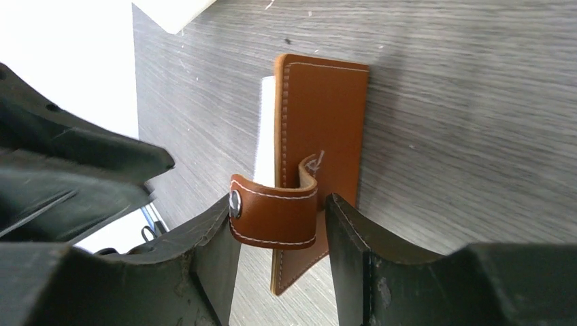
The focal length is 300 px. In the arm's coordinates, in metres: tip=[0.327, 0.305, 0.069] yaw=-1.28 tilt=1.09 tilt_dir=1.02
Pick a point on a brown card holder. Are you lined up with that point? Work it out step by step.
Brown card holder: at (277, 214)
Going straight down, the gripper lands at: (353, 182)
Gap right in the picture ≈ 0.027 m (as if seen from straight overhead; perspective puts the point's pixel left of the landing spot)
Gap up in the picture ≈ 0.004 m
Picture right, in the arm's axes = (cos(yaw), sin(yaw)) = (cos(-1.28), sin(-1.28)) = (0.287, -0.958)
Picture up, in the arm's axes = (-sin(yaw), cos(yaw)) = (0.958, 0.287)
Move = gap right · picture right + gap up · picture up = 0.027 · (0.287, -0.958) + 0.004 · (0.958, 0.287) = (0.012, -0.025) m
New position = tip + move = (0.327, 0.305) + (0.012, -0.025) = (0.339, 0.280) m
Distance to move = √(0.012² + (-0.025)²) = 0.028 m
Lined up (within 0.02 m)? 0.028 ≥ 0.02, so no
